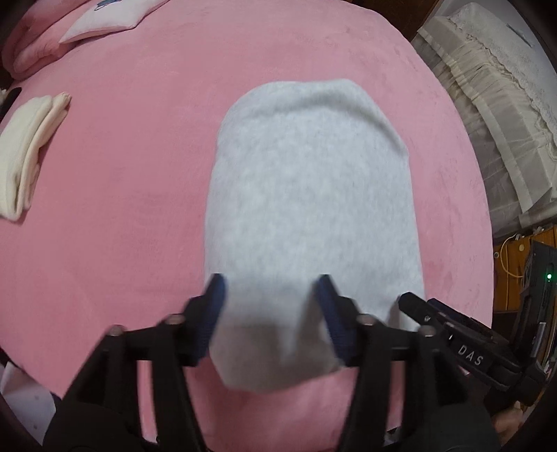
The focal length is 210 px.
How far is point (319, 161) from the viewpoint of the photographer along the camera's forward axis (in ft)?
0.60

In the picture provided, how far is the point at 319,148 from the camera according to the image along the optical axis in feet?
0.61

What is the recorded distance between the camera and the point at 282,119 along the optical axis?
18.8cm

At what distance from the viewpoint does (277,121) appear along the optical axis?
188 millimetres

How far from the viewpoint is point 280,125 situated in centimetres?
18.7

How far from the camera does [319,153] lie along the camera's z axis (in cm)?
18.5

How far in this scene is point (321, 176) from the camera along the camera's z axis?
7.12 inches

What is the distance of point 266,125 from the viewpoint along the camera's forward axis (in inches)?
7.37
